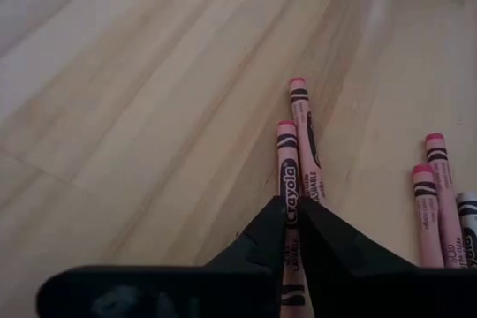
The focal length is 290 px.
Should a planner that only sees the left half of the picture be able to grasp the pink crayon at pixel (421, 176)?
no

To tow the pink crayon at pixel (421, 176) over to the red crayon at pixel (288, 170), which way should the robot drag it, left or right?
left

